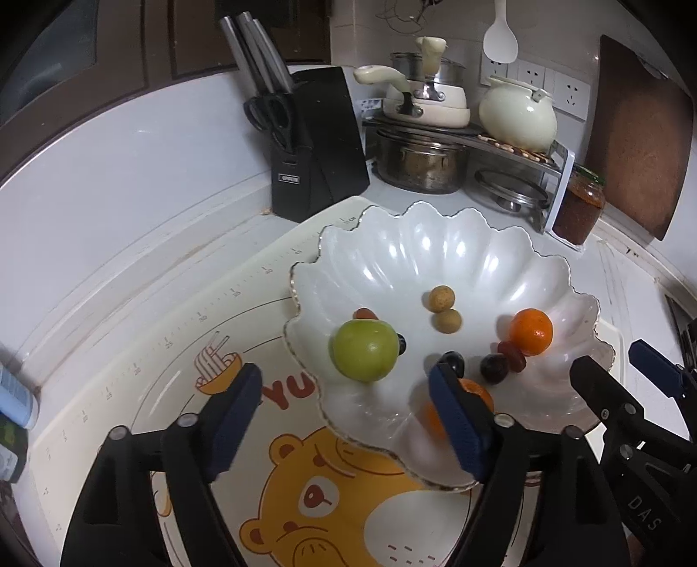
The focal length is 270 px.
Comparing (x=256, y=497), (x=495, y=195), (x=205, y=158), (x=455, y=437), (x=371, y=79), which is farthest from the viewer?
(x=495, y=195)

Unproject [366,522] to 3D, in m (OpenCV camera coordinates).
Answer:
(0.014, 0.155, 0.135)

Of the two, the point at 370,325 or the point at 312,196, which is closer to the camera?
the point at 370,325

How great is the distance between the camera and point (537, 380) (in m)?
0.190

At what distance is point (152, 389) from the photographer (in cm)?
20.2

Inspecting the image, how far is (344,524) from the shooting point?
134 millimetres

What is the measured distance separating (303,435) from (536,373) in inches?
8.40

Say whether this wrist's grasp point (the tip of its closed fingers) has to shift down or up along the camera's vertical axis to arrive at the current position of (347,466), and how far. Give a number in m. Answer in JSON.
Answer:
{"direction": "down", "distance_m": 0.089}

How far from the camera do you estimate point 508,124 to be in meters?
0.332

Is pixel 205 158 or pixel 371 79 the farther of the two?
pixel 205 158

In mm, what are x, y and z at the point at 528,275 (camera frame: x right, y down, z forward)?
(207, -23, 253)

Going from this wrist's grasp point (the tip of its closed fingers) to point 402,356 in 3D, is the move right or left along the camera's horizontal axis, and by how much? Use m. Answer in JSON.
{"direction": "right", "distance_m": 0.049}

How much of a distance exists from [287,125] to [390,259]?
0.707 feet

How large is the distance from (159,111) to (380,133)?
39.6cm

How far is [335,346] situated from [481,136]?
1.506ft

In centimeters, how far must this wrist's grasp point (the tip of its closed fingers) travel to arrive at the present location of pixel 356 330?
5.6

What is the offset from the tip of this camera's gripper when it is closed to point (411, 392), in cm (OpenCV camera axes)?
(5.3, 4.2, 6.9)

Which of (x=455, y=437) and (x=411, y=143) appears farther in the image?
(x=411, y=143)

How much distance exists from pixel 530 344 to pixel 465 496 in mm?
142

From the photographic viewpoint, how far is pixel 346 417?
0.143 meters

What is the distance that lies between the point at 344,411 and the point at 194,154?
1.218ft

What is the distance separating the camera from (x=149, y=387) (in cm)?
20.3

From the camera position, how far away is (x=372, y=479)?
0.523ft

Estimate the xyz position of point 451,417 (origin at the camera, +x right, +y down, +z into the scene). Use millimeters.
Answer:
(39, 44, 85)

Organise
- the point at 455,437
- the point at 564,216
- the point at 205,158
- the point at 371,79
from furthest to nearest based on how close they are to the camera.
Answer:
the point at 564,216 > the point at 205,158 > the point at 371,79 > the point at 455,437

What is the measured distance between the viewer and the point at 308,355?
0.550 ft

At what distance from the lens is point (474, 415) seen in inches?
2.98
